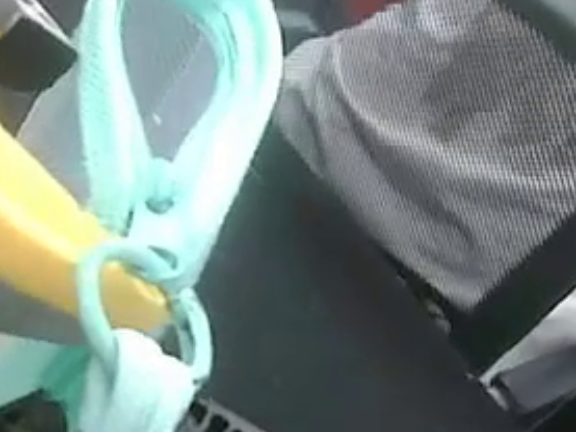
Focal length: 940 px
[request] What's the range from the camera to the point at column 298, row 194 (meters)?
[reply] 0.573 m
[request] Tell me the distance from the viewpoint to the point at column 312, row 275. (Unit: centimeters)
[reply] 52.4 cm
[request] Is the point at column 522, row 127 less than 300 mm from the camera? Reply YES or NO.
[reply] NO
